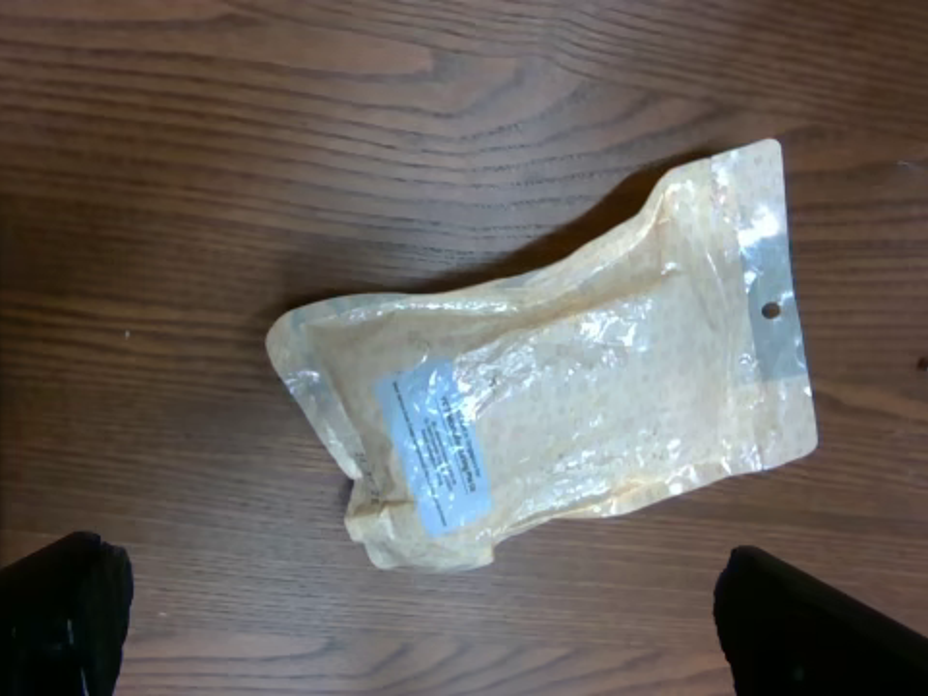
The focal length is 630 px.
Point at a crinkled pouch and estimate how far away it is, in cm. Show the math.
Position in the image: (565, 389)
Endpoints: (330, 450), (793, 294)
Size in pixels = √((793 - 330)² + (450 - 294)²) = 489 px
True size ≈ 22.2 cm
Depth = focal length × true size / size in pixels = 630 × 22.2 / 489 = 28.6 cm
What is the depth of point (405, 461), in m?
0.261
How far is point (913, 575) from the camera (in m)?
0.356
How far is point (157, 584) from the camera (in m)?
0.302
